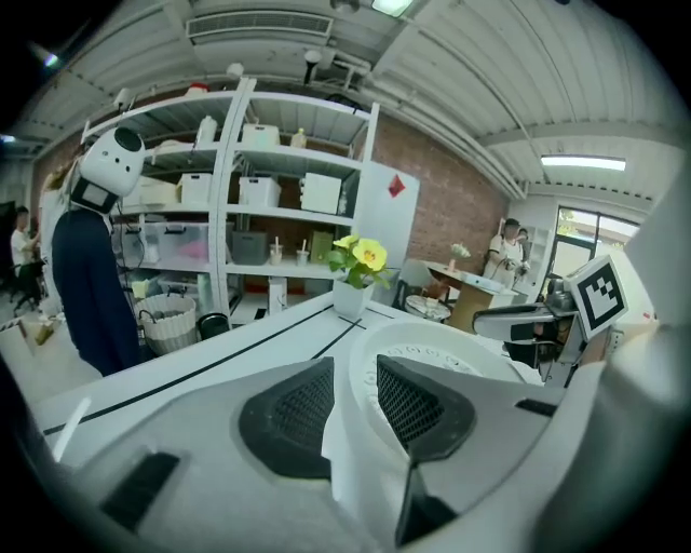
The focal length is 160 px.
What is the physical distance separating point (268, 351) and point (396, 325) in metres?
0.184

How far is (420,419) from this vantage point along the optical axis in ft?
0.214

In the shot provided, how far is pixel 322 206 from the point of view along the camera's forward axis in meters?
1.092

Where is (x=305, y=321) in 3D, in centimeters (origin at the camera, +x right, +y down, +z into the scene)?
(-8.3, 8.1, 28.0)

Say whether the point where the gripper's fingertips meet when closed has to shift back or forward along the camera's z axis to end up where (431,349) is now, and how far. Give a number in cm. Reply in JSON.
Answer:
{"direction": "forward", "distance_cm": 12.5}

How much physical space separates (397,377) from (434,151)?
9.088ft

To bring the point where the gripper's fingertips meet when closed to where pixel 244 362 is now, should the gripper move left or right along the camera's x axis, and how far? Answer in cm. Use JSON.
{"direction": "left", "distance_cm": 14.2}

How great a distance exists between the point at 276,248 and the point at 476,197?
3249 mm

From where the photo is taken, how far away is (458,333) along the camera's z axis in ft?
0.735

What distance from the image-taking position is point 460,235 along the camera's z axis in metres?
2.439

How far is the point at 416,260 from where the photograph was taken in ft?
5.150

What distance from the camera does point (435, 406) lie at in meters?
0.061

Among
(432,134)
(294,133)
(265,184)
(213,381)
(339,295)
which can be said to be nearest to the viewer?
(213,381)

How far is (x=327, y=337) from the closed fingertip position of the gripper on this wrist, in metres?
0.153

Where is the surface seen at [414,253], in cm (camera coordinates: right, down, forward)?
(89.1, -33.0, 222.8)

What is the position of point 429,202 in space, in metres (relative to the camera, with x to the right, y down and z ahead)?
(1.090, -1.040, 2.054)

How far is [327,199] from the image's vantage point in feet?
3.556

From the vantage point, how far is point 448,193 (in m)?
2.111

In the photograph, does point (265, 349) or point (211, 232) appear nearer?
point (265, 349)

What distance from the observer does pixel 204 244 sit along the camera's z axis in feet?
2.854

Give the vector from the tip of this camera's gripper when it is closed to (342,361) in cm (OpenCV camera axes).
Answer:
(-2.0, 6.0, 9.4)

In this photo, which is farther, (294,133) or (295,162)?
(294,133)

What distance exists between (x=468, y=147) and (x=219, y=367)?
3.059m

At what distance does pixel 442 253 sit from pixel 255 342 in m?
2.755

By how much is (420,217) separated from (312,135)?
166.1 centimetres

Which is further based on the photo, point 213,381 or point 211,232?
point 211,232

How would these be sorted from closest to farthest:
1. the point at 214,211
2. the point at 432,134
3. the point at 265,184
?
the point at 214,211
the point at 265,184
the point at 432,134
